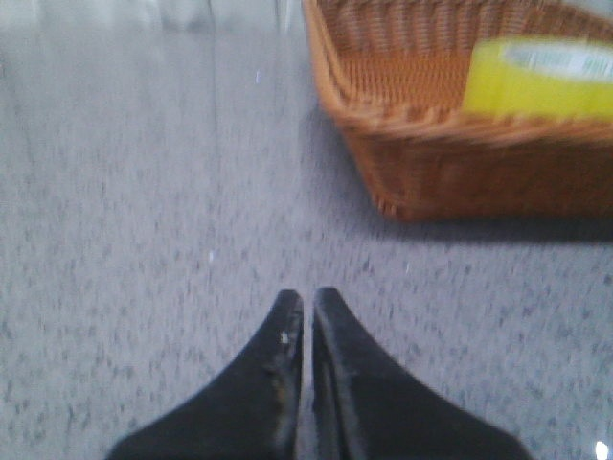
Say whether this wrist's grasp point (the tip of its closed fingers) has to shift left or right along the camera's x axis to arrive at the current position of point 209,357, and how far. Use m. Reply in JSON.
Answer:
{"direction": "left", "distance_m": 0.034}

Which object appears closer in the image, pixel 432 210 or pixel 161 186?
pixel 432 210

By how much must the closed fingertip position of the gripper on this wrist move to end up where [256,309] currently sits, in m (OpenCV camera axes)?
(-0.020, 0.006, 0.070)

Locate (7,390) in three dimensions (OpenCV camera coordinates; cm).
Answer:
(-9.7, 5.8, 15.3)

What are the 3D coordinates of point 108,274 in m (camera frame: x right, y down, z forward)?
(-0.084, 0.027, 0.201)

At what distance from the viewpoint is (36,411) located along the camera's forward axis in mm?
148

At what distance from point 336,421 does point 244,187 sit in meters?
0.20

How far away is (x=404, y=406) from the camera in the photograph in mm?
64

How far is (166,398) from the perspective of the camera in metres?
0.15

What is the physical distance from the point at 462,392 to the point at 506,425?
1.6 centimetres

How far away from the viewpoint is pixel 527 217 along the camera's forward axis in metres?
0.23

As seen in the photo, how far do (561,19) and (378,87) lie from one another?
17.7cm

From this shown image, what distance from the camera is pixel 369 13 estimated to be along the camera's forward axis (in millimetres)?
448

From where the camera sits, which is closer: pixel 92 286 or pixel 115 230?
pixel 92 286

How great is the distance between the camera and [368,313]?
0.19 meters

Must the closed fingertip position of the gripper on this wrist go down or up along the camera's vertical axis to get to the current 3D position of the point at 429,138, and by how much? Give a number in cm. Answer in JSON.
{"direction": "up", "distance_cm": 6.0}

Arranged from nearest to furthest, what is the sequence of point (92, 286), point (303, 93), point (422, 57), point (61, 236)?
1. point (92, 286)
2. point (61, 236)
3. point (303, 93)
4. point (422, 57)

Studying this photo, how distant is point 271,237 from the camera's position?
226mm

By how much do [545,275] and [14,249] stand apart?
9.25 inches

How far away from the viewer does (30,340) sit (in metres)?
0.17

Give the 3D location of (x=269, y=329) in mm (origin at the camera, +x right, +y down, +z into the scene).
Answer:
(-7, 22, 88)

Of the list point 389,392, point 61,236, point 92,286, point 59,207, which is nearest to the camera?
point 389,392

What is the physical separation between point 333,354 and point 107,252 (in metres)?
0.16

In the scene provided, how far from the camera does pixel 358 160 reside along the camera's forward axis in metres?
0.22

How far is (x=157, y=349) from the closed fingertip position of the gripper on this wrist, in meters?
0.08

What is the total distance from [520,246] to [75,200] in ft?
0.73

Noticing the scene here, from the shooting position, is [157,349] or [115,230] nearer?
[157,349]
